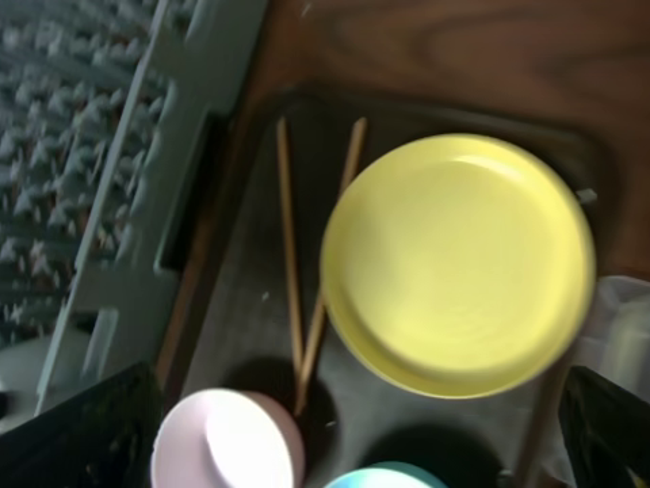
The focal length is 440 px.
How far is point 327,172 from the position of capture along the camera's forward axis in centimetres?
37.2

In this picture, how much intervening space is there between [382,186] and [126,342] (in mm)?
249

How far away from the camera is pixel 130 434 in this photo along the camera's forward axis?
87 millimetres

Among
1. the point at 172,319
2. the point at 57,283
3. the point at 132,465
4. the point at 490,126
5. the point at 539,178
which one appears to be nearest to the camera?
the point at 132,465

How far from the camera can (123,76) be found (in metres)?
0.44

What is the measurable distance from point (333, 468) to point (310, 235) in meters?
0.18

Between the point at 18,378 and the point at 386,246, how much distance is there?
0.30 meters

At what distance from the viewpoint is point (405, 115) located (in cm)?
35.2

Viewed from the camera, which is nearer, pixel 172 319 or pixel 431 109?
pixel 431 109

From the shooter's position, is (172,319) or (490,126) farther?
(172,319)

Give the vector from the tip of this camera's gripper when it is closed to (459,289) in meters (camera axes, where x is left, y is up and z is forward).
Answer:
(-0.094, 0.001, 0.225)

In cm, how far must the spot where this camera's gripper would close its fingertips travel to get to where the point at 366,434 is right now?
26.5

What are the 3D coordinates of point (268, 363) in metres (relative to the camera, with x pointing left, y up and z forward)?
(0.046, -0.100, 0.370)

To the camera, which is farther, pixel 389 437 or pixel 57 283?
pixel 57 283

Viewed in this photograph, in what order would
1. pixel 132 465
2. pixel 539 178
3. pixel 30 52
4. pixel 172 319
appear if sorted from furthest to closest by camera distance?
pixel 30 52 → pixel 172 319 → pixel 539 178 → pixel 132 465

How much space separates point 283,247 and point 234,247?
0.157ft

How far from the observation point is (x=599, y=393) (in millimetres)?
77

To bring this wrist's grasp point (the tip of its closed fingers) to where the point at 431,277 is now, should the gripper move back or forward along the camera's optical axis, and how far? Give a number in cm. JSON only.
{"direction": "forward", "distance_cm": 23.4}

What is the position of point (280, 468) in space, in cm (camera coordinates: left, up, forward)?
(3.5, -18.0, 35.5)

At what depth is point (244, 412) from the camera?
1.201 ft

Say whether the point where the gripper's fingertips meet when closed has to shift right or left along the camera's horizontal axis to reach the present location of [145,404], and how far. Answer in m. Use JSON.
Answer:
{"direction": "left", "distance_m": 0.043}

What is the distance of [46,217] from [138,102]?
21.0 centimetres

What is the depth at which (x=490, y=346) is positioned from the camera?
30.6 cm

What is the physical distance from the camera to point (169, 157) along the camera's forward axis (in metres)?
0.37

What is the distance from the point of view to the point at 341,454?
0.34 meters

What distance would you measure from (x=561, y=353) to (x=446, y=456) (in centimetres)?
11.1

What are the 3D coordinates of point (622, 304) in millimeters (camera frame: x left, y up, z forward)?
(-198, -40, 279)
